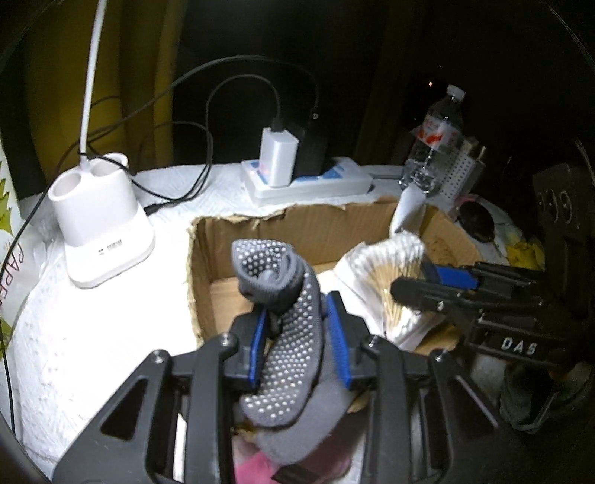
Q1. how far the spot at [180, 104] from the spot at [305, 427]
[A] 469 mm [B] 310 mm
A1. A

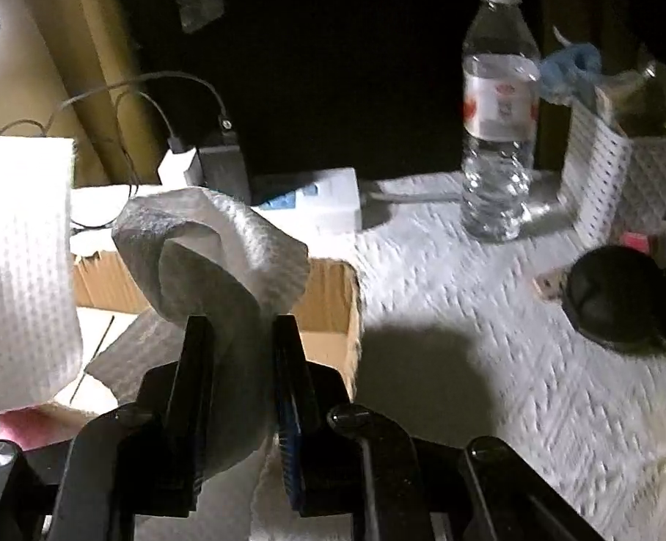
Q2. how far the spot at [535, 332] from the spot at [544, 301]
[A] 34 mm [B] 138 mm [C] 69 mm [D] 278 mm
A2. A

